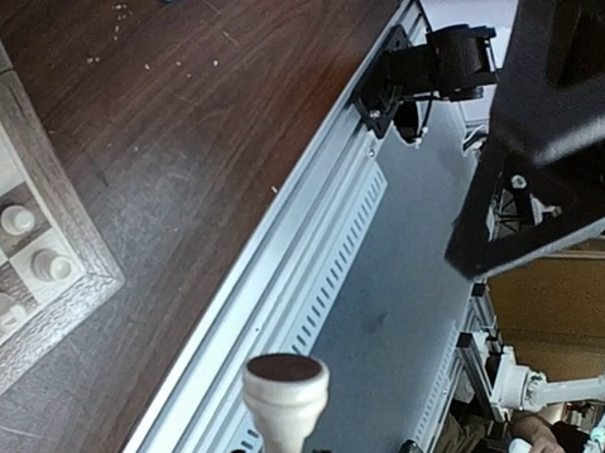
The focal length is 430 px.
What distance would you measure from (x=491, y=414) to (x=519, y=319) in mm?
1948

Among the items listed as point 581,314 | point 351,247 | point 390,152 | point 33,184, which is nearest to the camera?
point 33,184

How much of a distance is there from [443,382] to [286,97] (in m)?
0.554

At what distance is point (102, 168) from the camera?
0.251m

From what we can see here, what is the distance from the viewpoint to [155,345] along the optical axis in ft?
0.911

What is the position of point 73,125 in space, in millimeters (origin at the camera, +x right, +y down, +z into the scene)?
(-142, -65, 235)

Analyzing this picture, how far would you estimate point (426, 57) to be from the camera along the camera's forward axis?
18.44 inches

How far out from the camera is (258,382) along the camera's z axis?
0.076 metres

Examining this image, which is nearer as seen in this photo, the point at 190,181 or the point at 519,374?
the point at 190,181

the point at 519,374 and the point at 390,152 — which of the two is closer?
the point at 390,152

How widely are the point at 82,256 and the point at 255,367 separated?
17.8 centimetres

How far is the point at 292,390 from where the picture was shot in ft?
0.244

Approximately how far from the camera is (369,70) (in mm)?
493

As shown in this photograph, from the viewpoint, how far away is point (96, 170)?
0.247 metres

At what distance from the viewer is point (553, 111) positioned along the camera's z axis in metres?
0.072

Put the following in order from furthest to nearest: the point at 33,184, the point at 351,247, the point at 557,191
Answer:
1. the point at 351,247
2. the point at 33,184
3. the point at 557,191

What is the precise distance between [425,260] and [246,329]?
349 millimetres

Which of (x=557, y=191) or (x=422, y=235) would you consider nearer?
(x=557, y=191)

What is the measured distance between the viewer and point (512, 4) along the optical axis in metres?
0.577

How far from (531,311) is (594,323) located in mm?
454

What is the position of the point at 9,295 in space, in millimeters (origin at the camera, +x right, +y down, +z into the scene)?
(-151, 34, 181)

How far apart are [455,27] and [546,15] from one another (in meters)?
0.401

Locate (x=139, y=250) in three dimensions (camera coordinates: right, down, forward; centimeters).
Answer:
(-10.9, 1.6, 27.1)
